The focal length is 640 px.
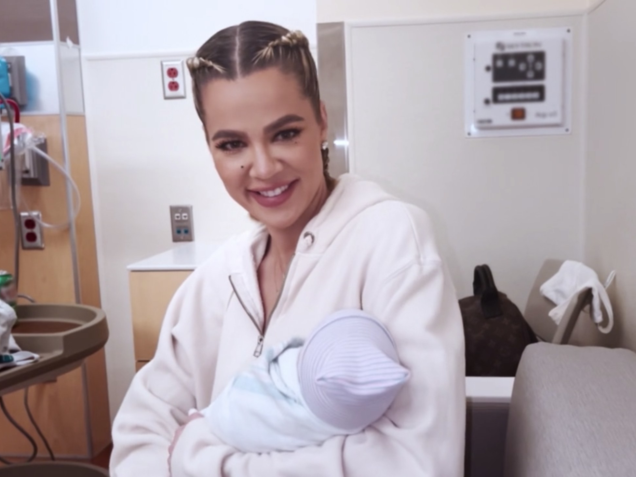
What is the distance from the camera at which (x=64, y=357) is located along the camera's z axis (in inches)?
63.3

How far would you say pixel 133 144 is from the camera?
97.6 inches

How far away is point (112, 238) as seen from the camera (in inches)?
101

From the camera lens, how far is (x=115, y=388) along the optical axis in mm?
2627

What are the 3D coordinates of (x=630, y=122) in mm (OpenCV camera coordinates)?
(663, -246, 1367)

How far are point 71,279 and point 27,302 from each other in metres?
0.22

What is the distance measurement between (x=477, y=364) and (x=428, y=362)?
2.81 feet

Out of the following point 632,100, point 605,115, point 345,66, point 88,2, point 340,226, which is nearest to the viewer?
point 340,226

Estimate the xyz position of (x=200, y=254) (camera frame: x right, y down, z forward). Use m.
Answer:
(-0.40, 0.06, 2.19)

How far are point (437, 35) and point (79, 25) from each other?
142cm

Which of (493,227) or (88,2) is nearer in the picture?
(493,227)

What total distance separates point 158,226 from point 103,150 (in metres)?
0.37

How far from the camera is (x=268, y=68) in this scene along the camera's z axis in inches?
36.2

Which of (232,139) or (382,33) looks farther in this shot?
(382,33)

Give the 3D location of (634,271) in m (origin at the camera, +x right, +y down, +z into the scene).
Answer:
(0.66, 0.07, 1.34)

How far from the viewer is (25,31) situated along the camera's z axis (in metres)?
2.35

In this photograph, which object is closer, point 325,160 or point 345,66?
point 325,160

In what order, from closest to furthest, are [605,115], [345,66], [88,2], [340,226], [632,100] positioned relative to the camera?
[340,226] → [632,100] → [605,115] → [345,66] → [88,2]

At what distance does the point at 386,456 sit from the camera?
75cm

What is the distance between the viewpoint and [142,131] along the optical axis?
2.47m

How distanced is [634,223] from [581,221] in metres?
0.50

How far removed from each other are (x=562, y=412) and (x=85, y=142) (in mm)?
2132

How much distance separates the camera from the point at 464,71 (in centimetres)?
182
